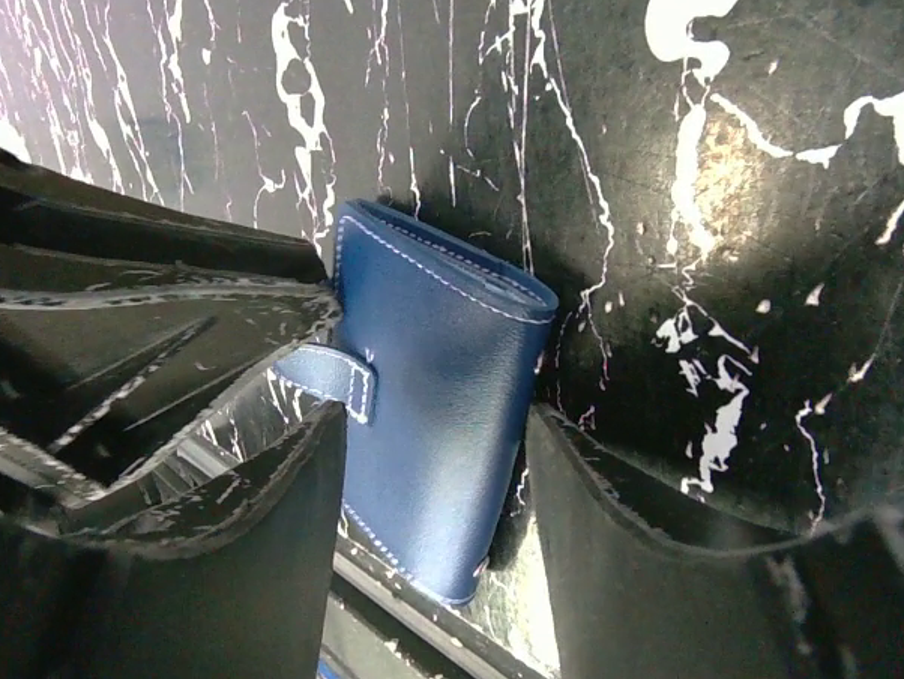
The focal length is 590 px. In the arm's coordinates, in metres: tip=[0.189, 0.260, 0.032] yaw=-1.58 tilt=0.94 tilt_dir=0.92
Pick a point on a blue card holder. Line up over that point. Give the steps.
Blue card holder: at (431, 358)
Going straight down, the gripper lands at: (440, 419)
Error right in the picture ~ -0.003 m
Error up in the picture ~ 0.016 m
Picture right, in the arm's axes = (cos(yaw), sin(yaw)) = (cos(-1.58), sin(-1.58)) = (-0.009, -1.000)
Picture up, in the arm's axes = (-sin(yaw), cos(yaw)) = (1.000, -0.009)
Move = error right * picture right + error up * picture up = -0.003 * (-0.009, -1.000) + 0.016 * (1.000, -0.009) = (0.016, 0.003) m
Goal = tip + move = (0.189, 0.260) + (0.016, 0.003) = (0.205, 0.263) m
Length of the move = sqrt(0.016**2 + 0.003**2) = 0.016 m
Lined up to begin with (within 0.02 m)? 0.016 < 0.02, so yes
